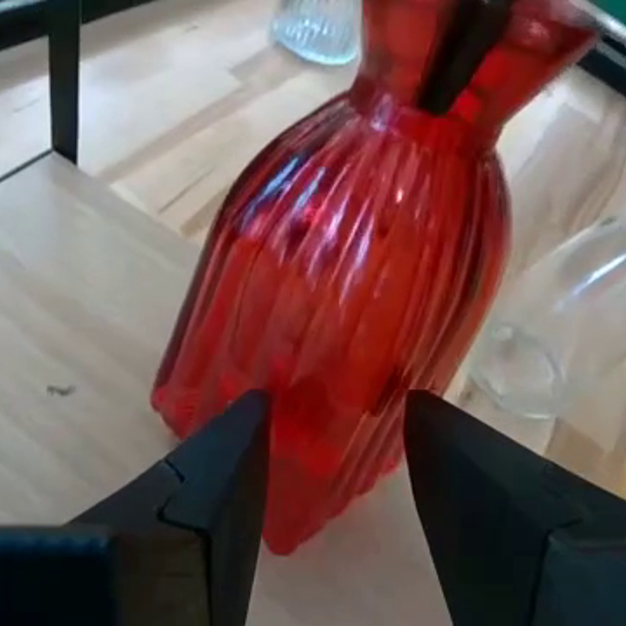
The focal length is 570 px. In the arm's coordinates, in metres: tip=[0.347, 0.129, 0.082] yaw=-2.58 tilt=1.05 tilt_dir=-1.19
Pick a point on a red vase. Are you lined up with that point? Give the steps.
Red vase: pixel (350, 268)
Spot straight below the gripper: (345, 416)
Offset right in the picture ≈ -0.010 m
Offset up in the picture ≈ 0.013 m
Picture right, in the arm's axes = (cos(yaw), sin(yaw)) = (cos(-2.58), sin(-2.58)) = (-0.846, -0.533)
Picture up, in the arm's axes = (-sin(yaw), cos(yaw)) = (0.533, -0.846)
Move = offset right · picture right + offset up · picture up = -0.010 · (-0.846, -0.533) + 0.013 · (0.533, -0.846) = (0.015, -0.006) m
New position = tip + move = (0.347, 0.129) + (0.015, -0.006) = (0.362, 0.123) m
Distance to move = √(0.015² + (-0.006)²) = 0.016 m
Lined up (within 0.02 m)? 0.016 < 0.02, so yes
